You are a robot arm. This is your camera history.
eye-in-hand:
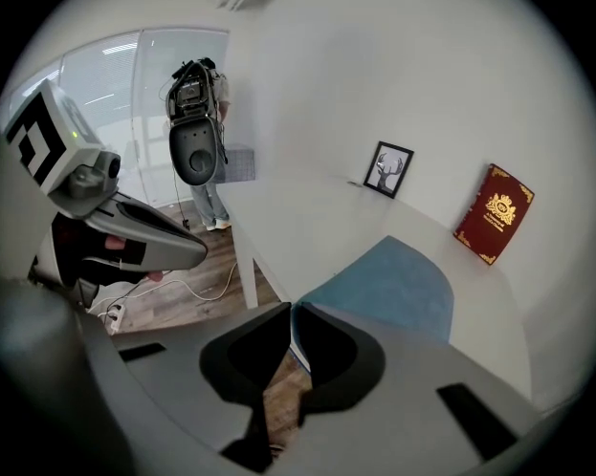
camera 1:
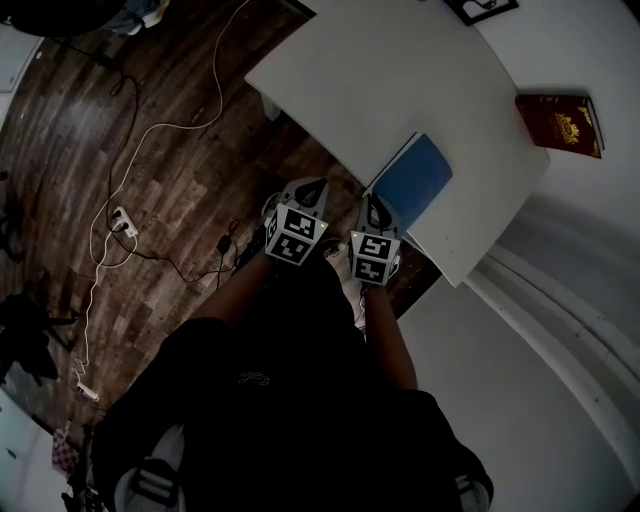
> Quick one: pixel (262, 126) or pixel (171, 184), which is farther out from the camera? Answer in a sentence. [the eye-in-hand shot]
Pixel (171, 184) is more distant.
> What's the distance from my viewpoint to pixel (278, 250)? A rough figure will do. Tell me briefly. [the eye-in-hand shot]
0.19 m, roughly.
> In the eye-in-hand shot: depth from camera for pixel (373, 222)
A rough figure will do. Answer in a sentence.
It's roughly 0.30 m from the lens.
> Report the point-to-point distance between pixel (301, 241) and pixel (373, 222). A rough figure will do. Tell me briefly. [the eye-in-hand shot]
Approximately 0.19 m.
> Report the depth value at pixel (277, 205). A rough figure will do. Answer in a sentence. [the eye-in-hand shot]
That's 0.29 m.
